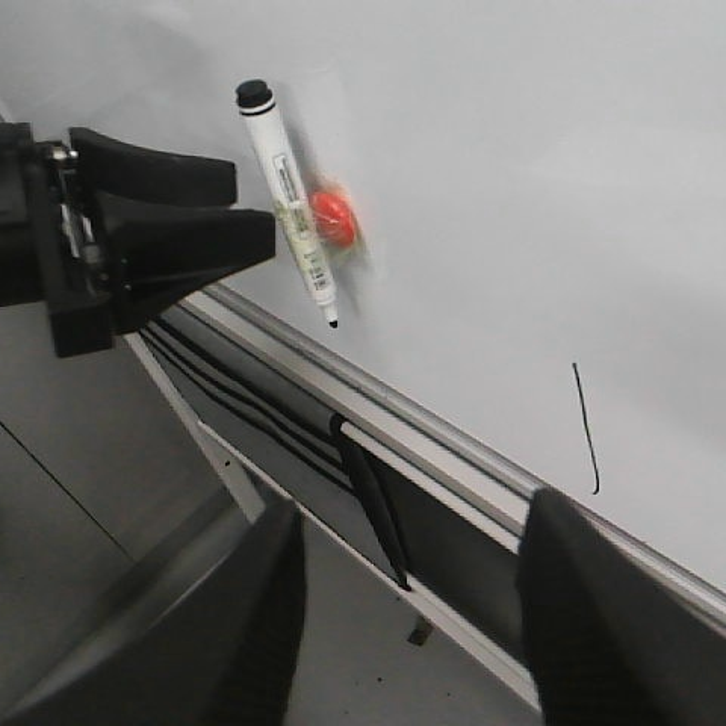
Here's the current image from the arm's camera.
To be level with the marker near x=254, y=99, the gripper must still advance 8.5 in.
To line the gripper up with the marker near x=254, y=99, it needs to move 2.5 in to the left.
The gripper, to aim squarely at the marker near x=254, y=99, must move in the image up.
